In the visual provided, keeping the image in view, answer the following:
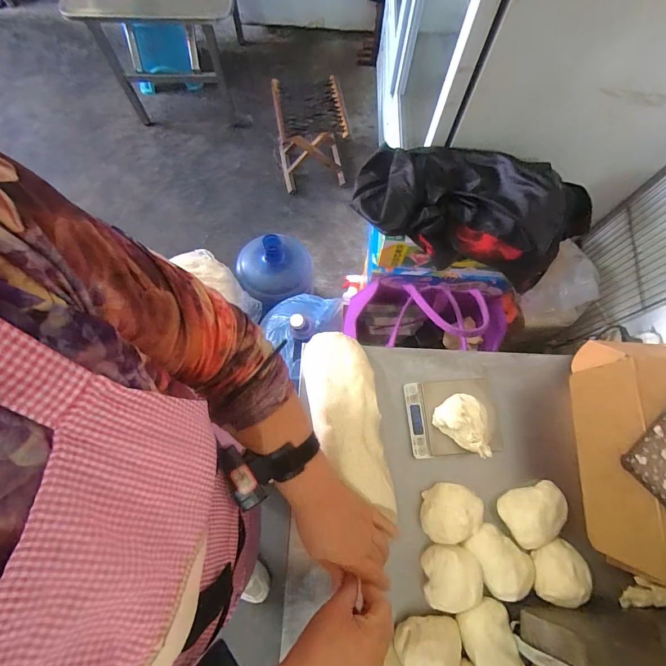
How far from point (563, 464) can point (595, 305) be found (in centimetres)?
66.4

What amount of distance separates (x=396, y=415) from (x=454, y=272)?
45.9 cm

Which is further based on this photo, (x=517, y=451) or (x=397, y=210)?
(x=397, y=210)

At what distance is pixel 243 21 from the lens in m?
1.74

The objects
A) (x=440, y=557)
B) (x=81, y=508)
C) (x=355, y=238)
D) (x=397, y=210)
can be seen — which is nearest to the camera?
(x=81, y=508)

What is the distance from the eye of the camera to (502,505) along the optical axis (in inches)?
18.53

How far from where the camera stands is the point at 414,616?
17.12 inches

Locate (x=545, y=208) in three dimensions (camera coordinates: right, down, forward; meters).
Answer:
(0.400, -0.234, 0.681)

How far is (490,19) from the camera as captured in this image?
1.863 feet

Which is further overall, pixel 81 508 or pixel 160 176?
pixel 160 176

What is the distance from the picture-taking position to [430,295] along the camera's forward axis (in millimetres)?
756

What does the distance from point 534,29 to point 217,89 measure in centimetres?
160.3

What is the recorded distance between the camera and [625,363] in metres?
0.47

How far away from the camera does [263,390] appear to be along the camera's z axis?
367 millimetres

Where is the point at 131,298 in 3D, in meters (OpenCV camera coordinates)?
(-0.132, -0.023, 0.238)

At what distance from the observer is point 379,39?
1.73 metres

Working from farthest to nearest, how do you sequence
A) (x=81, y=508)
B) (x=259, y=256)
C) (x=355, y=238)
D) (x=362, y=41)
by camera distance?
(x=362, y=41) → (x=355, y=238) → (x=259, y=256) → (x=81, y=508)

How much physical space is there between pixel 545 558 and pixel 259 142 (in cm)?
177.5

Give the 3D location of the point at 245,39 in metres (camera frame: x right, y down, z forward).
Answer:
(-0.436, -1.465, 1.805)

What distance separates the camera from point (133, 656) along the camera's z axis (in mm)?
207

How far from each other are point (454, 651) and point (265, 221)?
147.7cm

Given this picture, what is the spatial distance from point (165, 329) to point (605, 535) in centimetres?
50.3

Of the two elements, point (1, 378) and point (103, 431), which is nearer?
point (1, 378)
